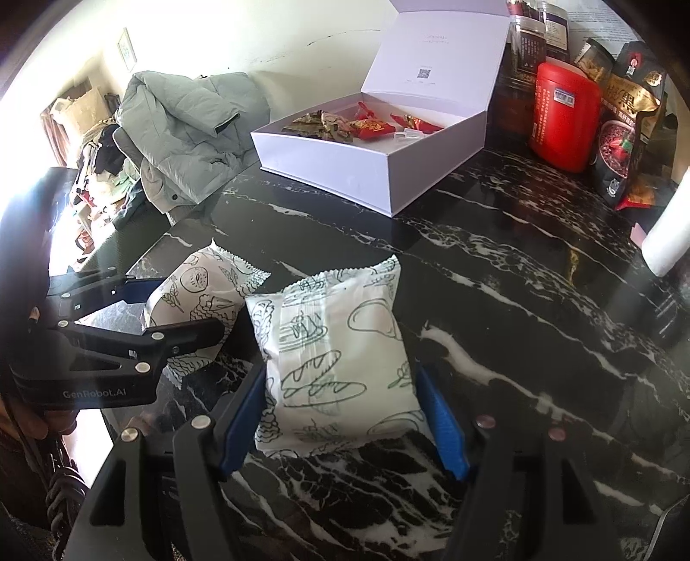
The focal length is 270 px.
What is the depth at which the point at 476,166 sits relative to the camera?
0.26 m

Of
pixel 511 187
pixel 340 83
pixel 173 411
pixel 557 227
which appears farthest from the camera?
pixel 340 83

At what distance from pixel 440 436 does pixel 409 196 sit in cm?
20.2

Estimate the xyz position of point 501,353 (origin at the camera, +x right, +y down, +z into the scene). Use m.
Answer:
(0.095, 0.033, 0.136)

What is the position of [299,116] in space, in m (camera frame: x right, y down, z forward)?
(-0.062, -0.265, 0.315)

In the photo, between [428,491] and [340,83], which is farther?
[340,83]

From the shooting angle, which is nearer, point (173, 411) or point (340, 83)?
point (173, 411)

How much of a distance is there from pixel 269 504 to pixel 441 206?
26.0cm

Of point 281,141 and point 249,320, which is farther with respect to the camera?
point 281,141

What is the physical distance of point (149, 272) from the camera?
0.803 ft

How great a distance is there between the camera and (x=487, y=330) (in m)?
0.15

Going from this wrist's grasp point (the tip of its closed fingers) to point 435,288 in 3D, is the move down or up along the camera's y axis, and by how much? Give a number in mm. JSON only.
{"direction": "up", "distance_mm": 43}

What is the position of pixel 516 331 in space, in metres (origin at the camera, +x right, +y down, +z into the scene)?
(0.110, 0.020, 0.141)

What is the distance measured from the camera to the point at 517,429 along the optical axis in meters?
0.11

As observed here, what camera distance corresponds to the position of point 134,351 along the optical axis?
0.10 metres

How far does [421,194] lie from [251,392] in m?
0.23

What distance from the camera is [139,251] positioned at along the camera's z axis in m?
0.75

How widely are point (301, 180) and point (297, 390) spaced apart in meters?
0.25

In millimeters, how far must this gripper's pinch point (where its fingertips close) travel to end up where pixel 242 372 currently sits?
71

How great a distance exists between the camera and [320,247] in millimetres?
212

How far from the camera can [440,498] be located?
0.318 feet

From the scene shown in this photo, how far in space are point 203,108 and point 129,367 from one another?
82.1cm

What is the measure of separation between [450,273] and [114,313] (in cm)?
34.0

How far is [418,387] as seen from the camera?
0.11m

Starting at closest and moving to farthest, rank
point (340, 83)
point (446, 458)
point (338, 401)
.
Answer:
point (446, 458)
point (338, 401)
point (340, 83)

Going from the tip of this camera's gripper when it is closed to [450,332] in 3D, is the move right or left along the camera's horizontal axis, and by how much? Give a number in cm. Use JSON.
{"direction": "right", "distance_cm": 6.4}

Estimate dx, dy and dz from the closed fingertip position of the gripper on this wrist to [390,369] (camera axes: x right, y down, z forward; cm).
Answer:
(1.7, -1.0, -3.2)
